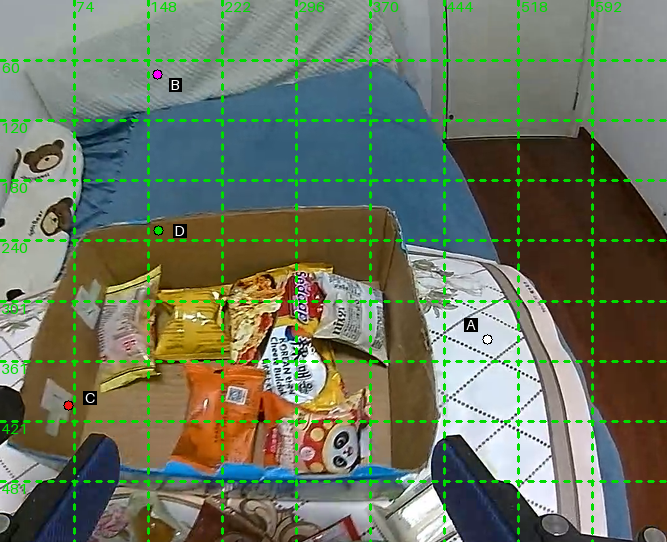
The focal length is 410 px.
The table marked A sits 0.404m from the camera.
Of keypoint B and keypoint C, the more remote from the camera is keypoint B.
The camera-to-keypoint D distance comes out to 0.394m.
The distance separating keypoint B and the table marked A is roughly 1.550m.
